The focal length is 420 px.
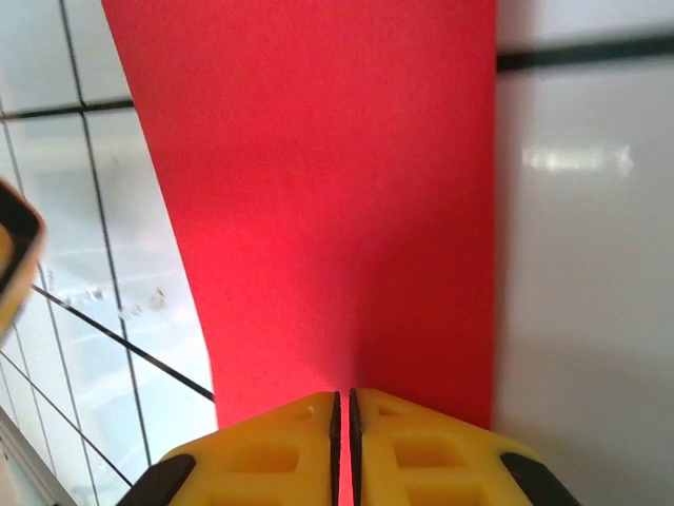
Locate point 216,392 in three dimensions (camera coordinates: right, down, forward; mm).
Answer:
(-40, 45, 138)

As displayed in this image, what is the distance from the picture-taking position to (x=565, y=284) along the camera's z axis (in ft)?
0.217

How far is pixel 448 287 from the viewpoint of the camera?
0.078 meters

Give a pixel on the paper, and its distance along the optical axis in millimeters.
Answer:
[337, 190], 87 millimeters

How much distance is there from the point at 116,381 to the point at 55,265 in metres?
0.073

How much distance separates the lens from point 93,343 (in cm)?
21.6

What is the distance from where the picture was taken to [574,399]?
0.229 feet

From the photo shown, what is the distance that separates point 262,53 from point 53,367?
0.286 meters

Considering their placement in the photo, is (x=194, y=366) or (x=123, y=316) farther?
(x=123, y=316)

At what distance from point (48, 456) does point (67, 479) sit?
45mm

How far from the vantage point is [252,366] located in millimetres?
122

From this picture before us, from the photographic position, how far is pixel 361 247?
0.087 m

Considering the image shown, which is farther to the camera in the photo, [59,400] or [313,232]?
[59,400]

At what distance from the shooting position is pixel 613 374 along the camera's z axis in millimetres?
65

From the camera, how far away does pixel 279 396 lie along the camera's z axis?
0.382ft

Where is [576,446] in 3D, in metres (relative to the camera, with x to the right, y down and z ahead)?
(0.042, 0.033, 0.071)

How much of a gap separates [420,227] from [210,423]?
12.0cm

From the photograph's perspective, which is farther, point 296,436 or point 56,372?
point 56,372
